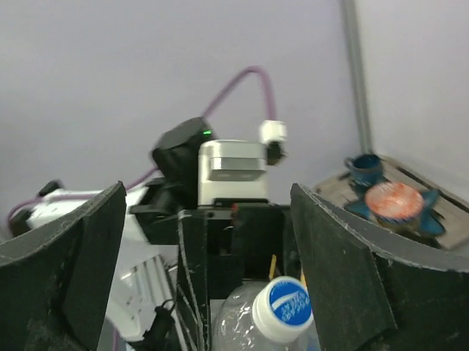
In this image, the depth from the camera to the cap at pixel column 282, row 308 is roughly 0.18 m.
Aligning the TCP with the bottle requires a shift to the right.
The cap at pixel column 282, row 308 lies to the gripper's right.
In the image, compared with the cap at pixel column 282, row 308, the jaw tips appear higher.
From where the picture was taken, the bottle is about 0.18 m away.
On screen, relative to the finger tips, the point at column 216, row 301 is lower.
